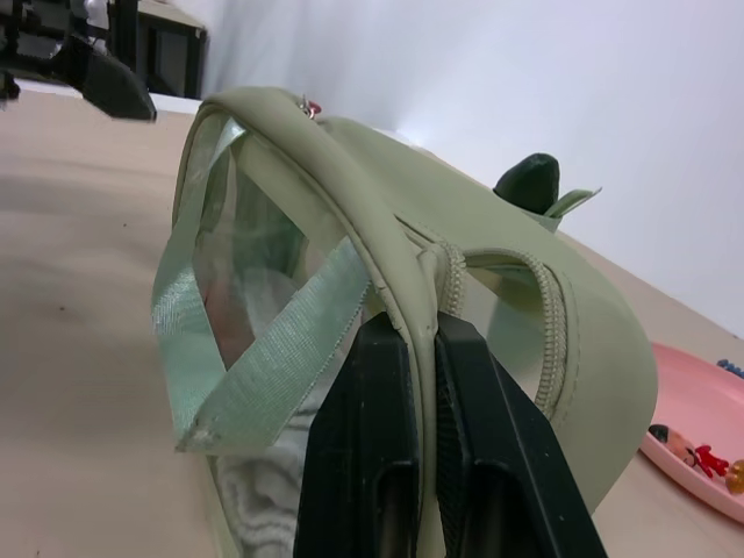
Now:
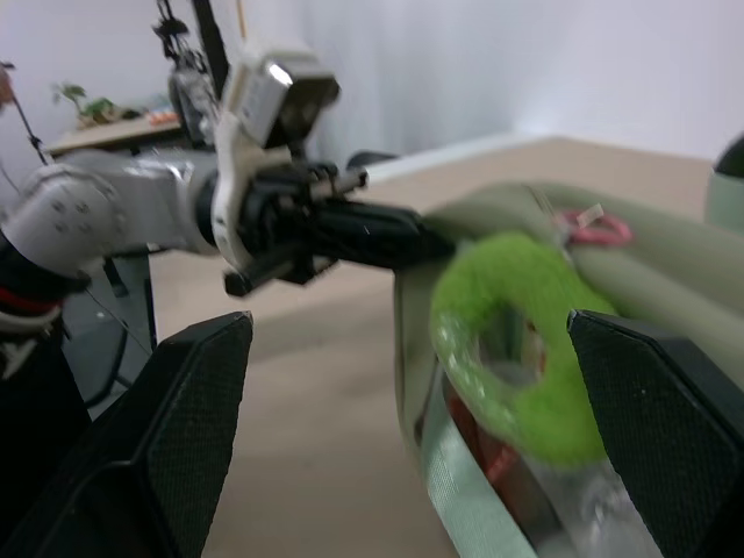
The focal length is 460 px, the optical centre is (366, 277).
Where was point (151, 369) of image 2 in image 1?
on the gripper
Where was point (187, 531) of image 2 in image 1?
on the gripper
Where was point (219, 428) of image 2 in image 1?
on the gripper
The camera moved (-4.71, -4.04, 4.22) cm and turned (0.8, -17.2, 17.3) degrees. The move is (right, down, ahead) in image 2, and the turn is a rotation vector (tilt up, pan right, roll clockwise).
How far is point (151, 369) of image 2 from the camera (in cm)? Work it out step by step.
In image 1: it moves with the camera, so can't triangulate
Depth: about 7.1 cm
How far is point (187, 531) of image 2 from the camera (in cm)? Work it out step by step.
In image 1: it moves with the camera, so can't triangulate
Depth: about 6.6 cm
